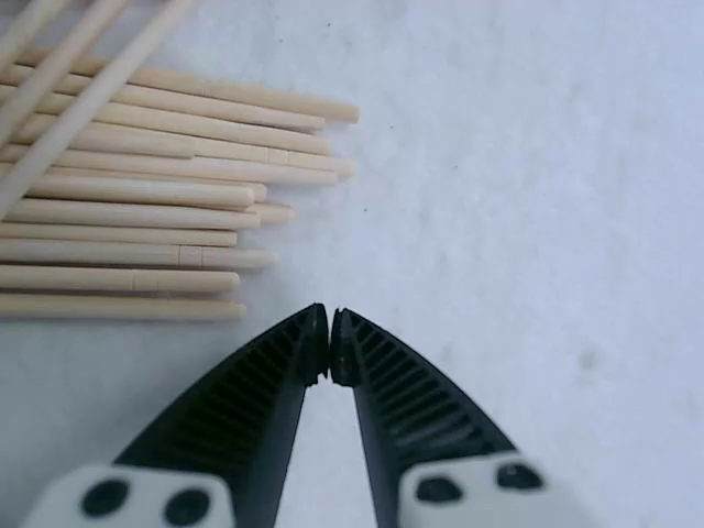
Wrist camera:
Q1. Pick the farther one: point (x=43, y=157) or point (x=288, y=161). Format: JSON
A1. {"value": "point (x=288, y=161)"}

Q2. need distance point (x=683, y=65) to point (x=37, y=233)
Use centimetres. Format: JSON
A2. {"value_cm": 23.9}

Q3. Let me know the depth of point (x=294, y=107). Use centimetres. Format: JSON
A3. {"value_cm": 15.0}

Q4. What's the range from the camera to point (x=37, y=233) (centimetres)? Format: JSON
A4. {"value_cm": 12.4}

